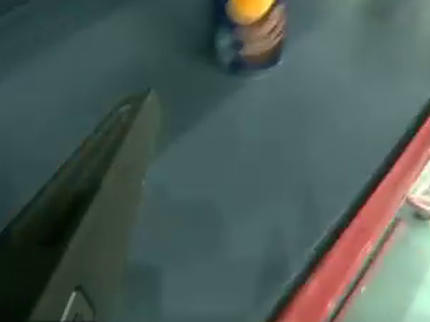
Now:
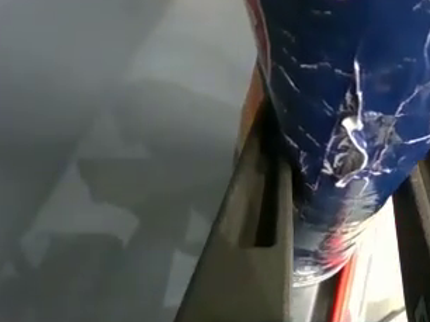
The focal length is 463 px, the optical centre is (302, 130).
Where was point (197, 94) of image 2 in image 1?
[333, 67]
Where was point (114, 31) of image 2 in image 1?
[297, 24]
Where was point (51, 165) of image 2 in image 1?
[248, 77]
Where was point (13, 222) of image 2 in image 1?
[223, 97]
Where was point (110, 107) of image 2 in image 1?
[284, 60]
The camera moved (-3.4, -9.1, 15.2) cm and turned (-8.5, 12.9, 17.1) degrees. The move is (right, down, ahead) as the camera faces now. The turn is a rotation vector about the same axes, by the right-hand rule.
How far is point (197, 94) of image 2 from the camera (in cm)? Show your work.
Same point in image 1: (333, 67)
Lens distortion: small
Without the rotation = (333, 67) rotated by (8.5, -12.9, -17.1) degrees = (197, 4)
Disparity in y = 4 − 94 = -90 px
Pixels from centre = 4 − 130 = -126 px
Depth = (focal length × move down − pixels from centre × move ahead) ÷ disparity = (463 × (-9.1) − (-126) × 15.2) ÷ (-90) = (-4213.3 − (-1915.2)) ÷ (-90) = -2298.1 ÷ (-90) = 25.5 cm
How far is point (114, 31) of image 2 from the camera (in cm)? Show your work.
Same point in image 1: (297, 24)
Lens distortion: small
Without the rotation = (297, 24) rotated by (8.5, -12.9, -17.1) degrees = (144, -33)
Disparity in y = -33 − 31 = -64 px
Pixels from centre = -33 − 130 = -163 px
Depth = (focal length × move down − pixels from centre × move ahead) ÷ disparity = (463 × (-9.1) − (-163) × 15.2) ÷ (-64) = (-4213.3 − (-2477.6)) ÷ (-64) = -1735.7 ÷ (-64) = 27.1 cm
